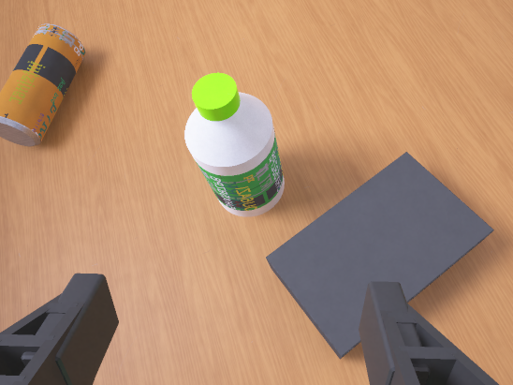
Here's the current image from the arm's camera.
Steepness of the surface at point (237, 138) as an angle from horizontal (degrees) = 53 deg
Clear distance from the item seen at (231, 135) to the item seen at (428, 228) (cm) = 4.6 cm
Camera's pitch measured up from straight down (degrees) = 27 deg
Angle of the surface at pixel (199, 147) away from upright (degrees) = 37 deg
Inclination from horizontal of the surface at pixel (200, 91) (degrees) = 0 deg
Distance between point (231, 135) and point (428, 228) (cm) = 16.6 cm
